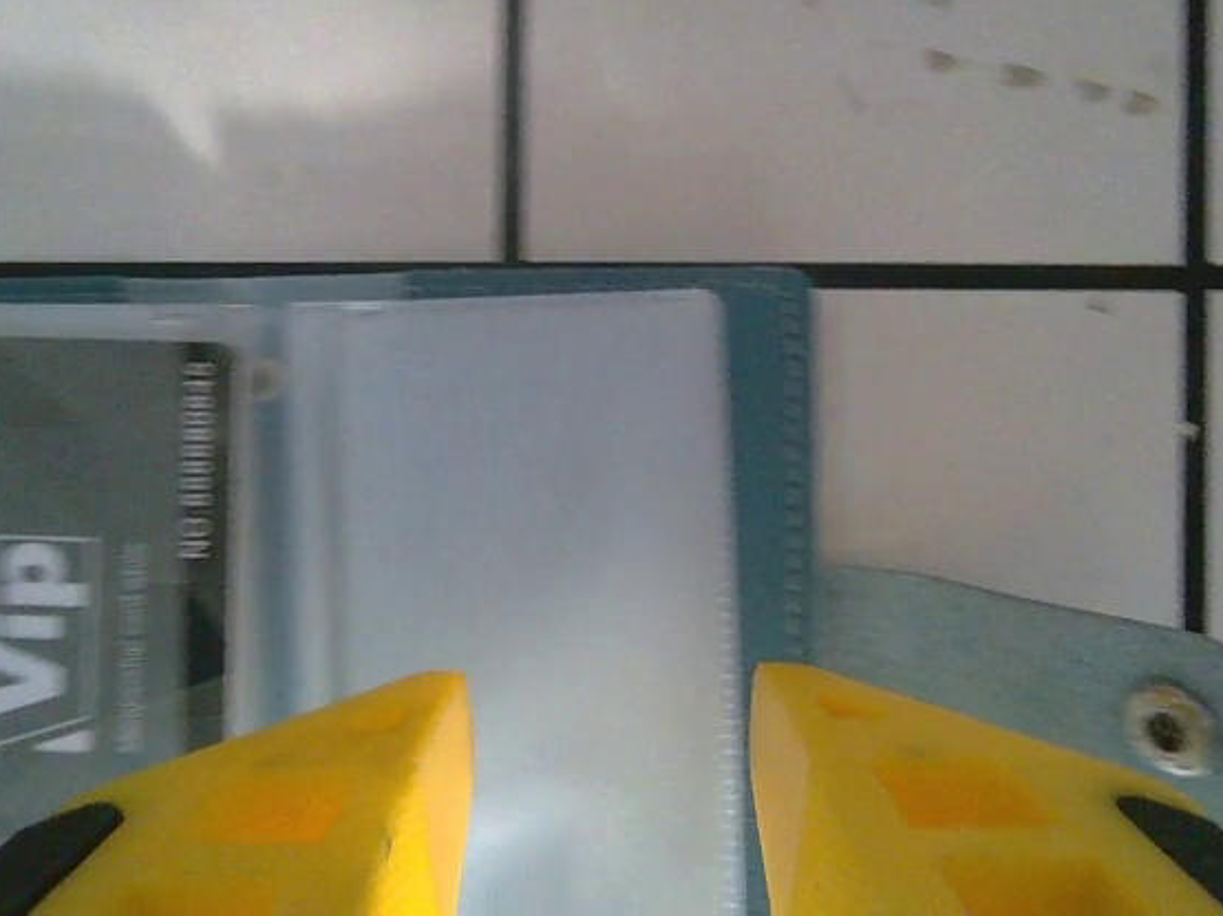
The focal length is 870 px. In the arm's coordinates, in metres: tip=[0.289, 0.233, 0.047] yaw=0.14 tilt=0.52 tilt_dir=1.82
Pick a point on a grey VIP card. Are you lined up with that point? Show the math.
Grey VIP card: pixel (60, 541)
Where the gripper would land: (620, 647)
Gap right in the image ≈ -0.077 m
Gap up in the image ≈ 0.017 m
Image right, in the arm's axes = (cos(yaw), sin(yaw)) = (cos(0.14), sin(0.14)) = (0.990, 0.140)
Image up, in the arm's axes = (-sin(yaw), cos(yaw)) = (-0.140, 0.990)
Move = gap right × image right + gap up × image up = -0.077 × (0.990, 0.140) + 0.017 × (-0.140, 0.990) = (-0.079, 0.006) m
Target = tip + move = (0.289, 0.233) + (-0.079, 0.006) = (0.210, 0.239) m
Length of the move = √((-0.079)² + 0.006²) = 0.079 m
Lined up (within 0.02 m)? 0.079 ≥ 0.02, so no
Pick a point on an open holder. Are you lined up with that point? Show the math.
Open holder: pixel (524, 519)
Where the gripper would land: (620, 647)
Gap right in the image ≈ -0.013 m
Gap up in the image ≈ 0.019 m
Image right, in the arm's axes = (cos(yaw), sin(yaw)) = (cos(0.14), sin(0.14)) = (0.990, 0.140)
Image up, in the arm's axes = (-sin(yaw), cos(yaw)) = (-0.140, 0.990)
Move = gap right × image right + gap up × image up = -0.013 × (0.990, 0.140) + 0.019 × (-0.140, 0.990) = (-0.016, 0.017) m
Target = tip + move = (0.289, 0.233) + (-0.016, 0.017) = (0.273, 0.250) m
Length of the move = √((-0.016)² + 0.017²) = 0.023 m
Lined up (within 0.02 m)? 0.023 ≥ 0.02, so no
